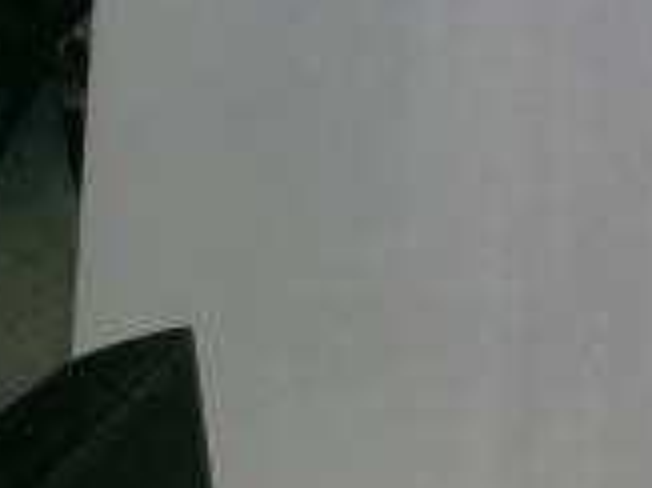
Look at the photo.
Query: The spot at pixel x=298, y=306 — depth?
Result: Approx. 24 cm.
Query: Now determine: the spot at pixel x=6, y=314 or the spot at pixel x=578, y=174, which is farther from the camera?
Result: The spot at pixel x=6, y=314.
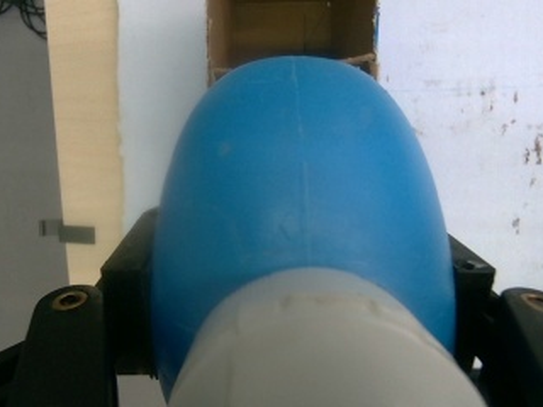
Query: The spot at pixel x=14, y=175 — depth?
Result: Approx. 105 cm.
Query: Now determine: the spot at pixel x=41, y=180 or the spot at pixel x=97, y=27, which is farther from the camera?
Result: The spot at pixel x=41, y=180.
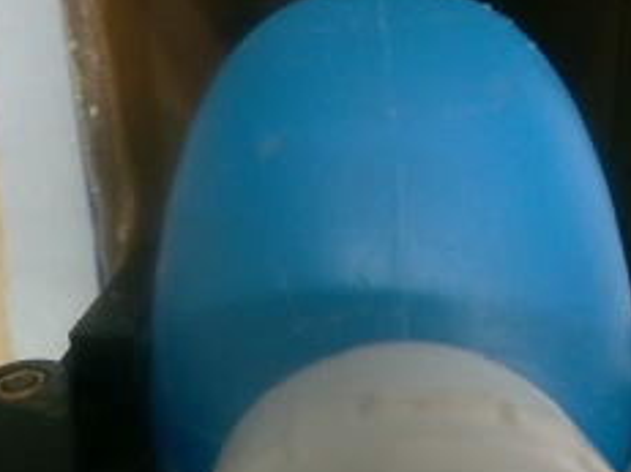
Query: The spot at pixel x=217, y=173 — depth?
Result: Approx. 8 cm.
Query: Now determine: the spot at pixel x=214, y=50 or the spot at pixel x=28, y=309, which is farther from the camera?
Result: The spot at pixel x=28, y=309.
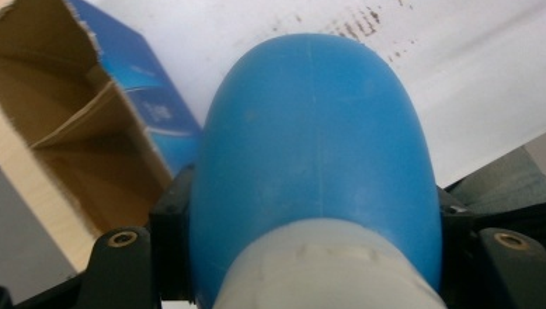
Query: The spot at pixel x=100, y=27 — depth?
Result: Approx. 27 cm.
Query: Now determine: the spot at pixel x=47, y=197 or the spot at pixel x=334, y=149, which is farther from the camera?
Result: The spot at pixel x=47, y=197.
